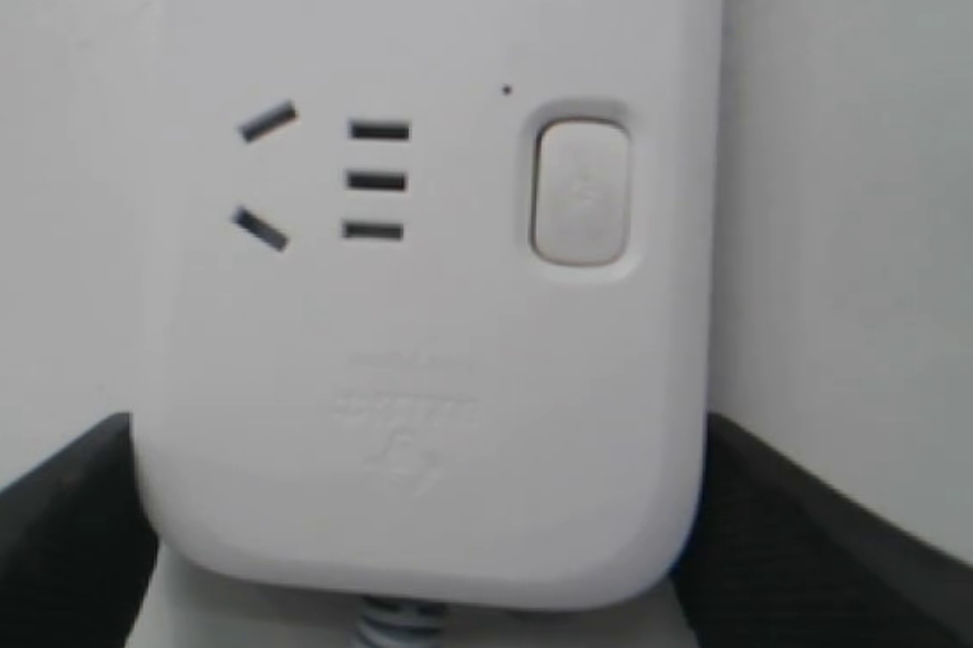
The power strip at x=432, y=341 relative to the end effector axis, up/down, as seen from the wrist camera?
[A] up 2.9 cm
[B] down 2.9 cm
A
How far is the power strip at x=432, y=341 from me, looking through this camera?
[A] 10.2 cm
[B] 6.4 cm
[C] 16.4 cm
[D] 4.0 cm
A
Give the lateral move that would center the gripper on the power strip at x=432, y=341.
Right 0.1 cm
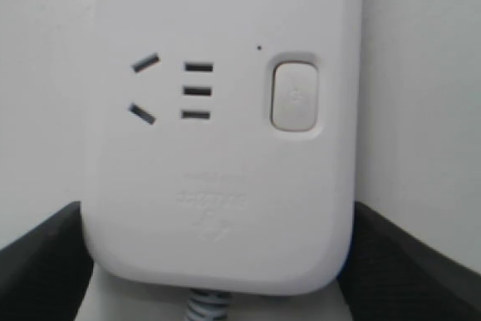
The strip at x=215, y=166 relative to the end effector axis, up/down, as seen from the wrist camera?
[A] down 2.9 cm
[B] up 2.9 cm
B
How far is the strip from me, looking through this camera?
[A] 16.4 cm
[B] 10.3 cm
B
Give the lateral move that would center the gripper on the strip.
Left 0.1 cm
